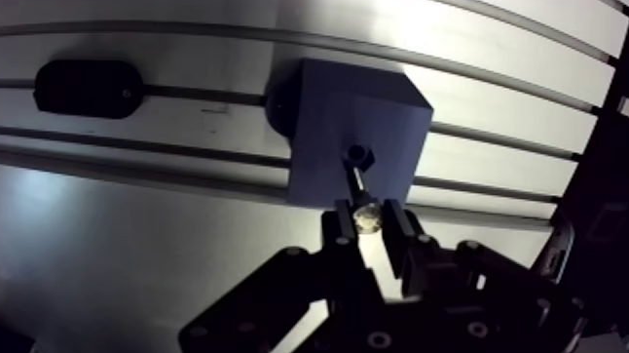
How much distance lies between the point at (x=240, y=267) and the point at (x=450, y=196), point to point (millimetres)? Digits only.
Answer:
205
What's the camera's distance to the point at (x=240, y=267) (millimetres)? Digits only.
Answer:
346
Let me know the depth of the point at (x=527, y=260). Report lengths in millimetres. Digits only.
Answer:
347
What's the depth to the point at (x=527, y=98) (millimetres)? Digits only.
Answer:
267
